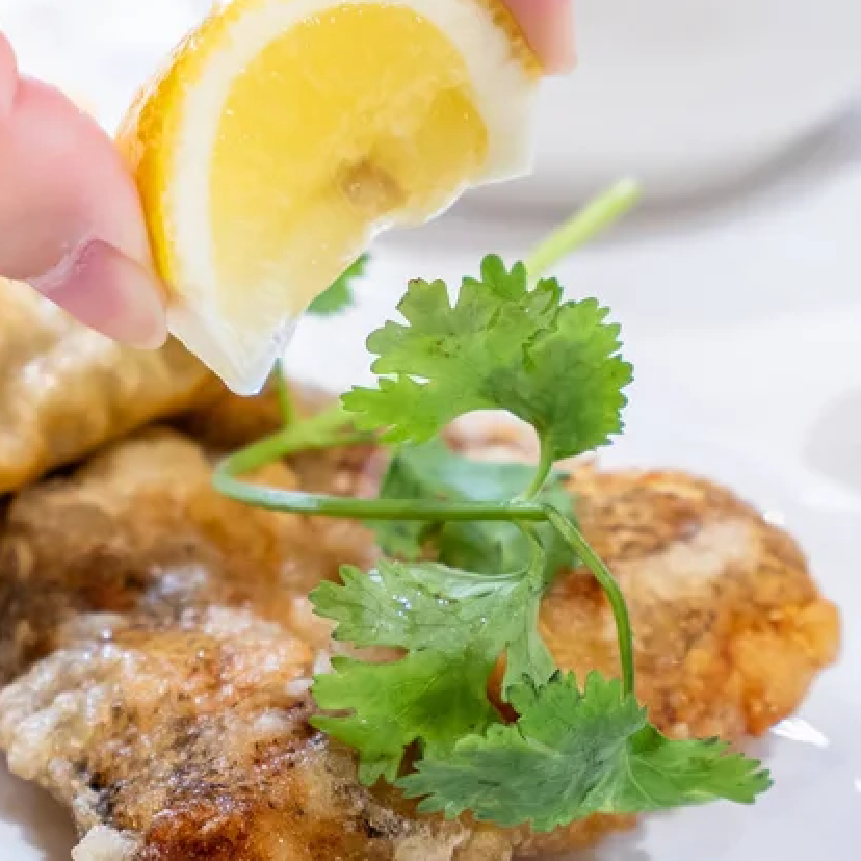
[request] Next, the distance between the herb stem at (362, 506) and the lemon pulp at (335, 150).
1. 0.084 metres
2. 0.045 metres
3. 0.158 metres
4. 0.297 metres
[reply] 2
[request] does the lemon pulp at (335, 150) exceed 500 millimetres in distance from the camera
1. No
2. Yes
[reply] 1
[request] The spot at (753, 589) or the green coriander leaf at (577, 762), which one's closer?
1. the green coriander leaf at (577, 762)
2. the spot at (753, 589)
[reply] 1
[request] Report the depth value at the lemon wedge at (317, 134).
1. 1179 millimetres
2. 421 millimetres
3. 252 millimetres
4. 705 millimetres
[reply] 3
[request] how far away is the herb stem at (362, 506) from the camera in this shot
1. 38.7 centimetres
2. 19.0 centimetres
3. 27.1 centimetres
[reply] 3
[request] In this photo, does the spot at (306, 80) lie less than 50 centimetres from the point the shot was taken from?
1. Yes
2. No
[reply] 1
